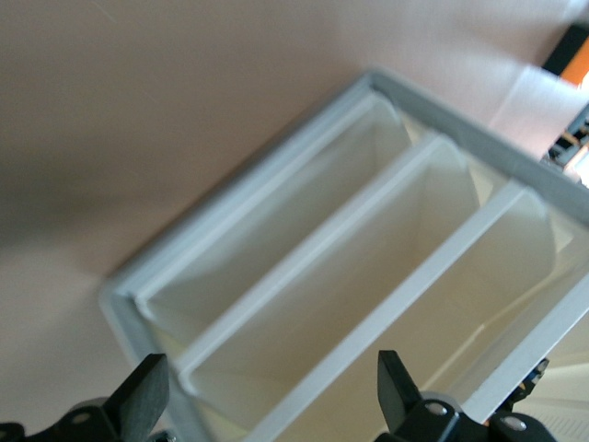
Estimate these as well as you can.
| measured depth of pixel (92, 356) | 12.9 inches |
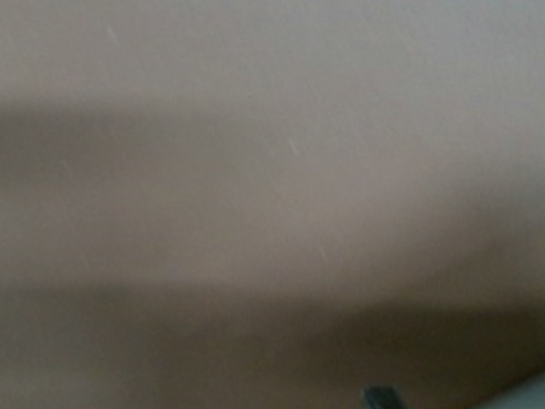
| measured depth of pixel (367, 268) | 10.9 inches |
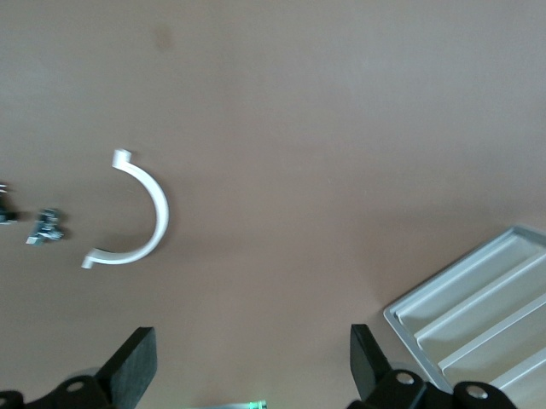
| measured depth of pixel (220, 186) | 20.2 inches |
